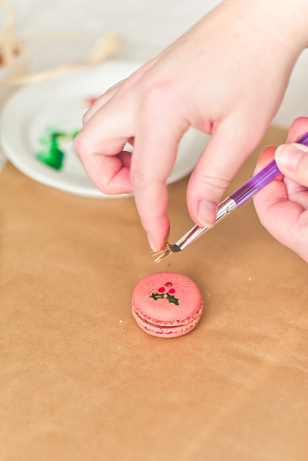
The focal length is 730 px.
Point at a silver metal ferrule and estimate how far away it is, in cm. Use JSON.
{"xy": [202, 230], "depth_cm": 41.9}
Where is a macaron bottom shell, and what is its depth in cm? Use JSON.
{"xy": [167, 329], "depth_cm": 42.4}
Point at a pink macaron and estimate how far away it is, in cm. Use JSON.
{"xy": [167, 304], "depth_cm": 42.9}
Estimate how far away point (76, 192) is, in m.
0.521
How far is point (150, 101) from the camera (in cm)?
37.2
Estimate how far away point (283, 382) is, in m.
0.403
